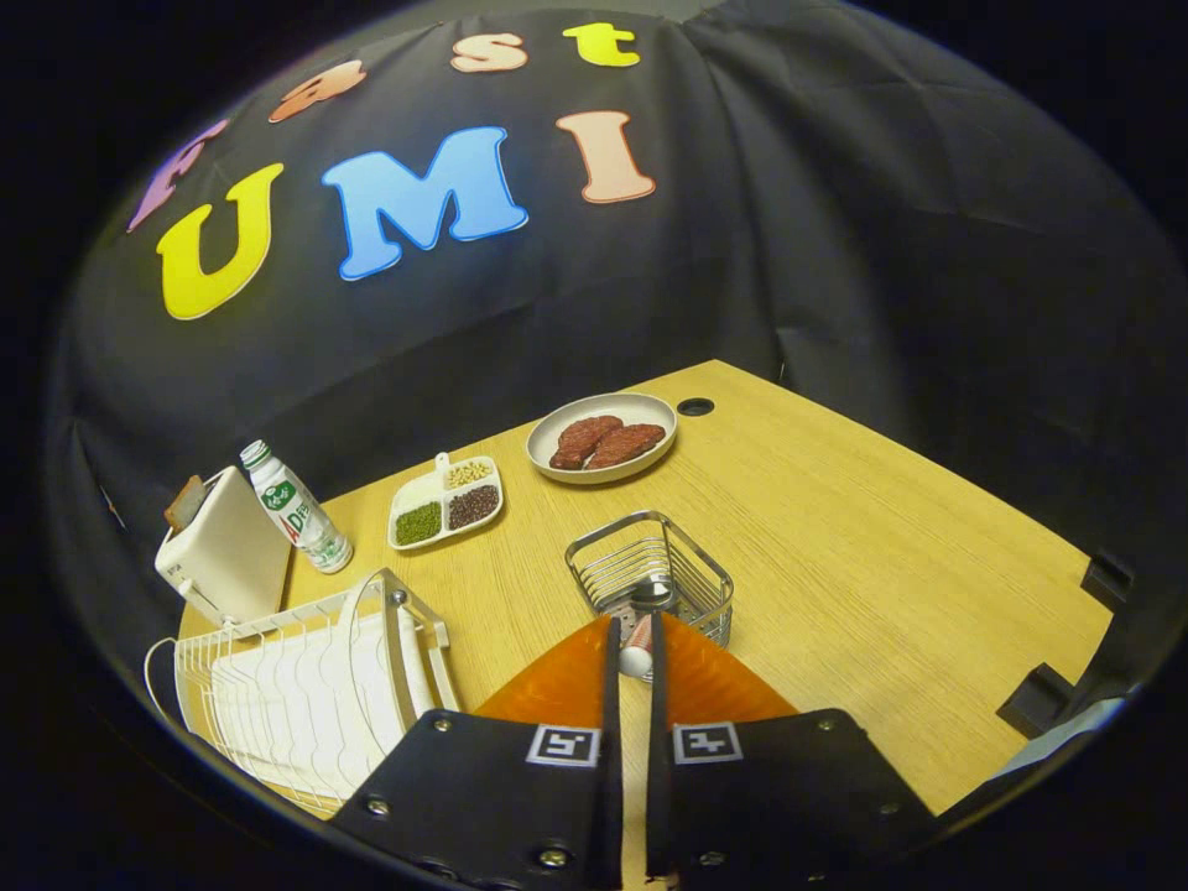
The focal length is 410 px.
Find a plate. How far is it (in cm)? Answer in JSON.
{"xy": [634, 406], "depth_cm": 54.8}
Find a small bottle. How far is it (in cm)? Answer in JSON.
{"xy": [331, 552], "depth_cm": 35.0}
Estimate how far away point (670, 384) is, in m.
0.661
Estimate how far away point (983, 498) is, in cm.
28.7
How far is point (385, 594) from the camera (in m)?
0.221
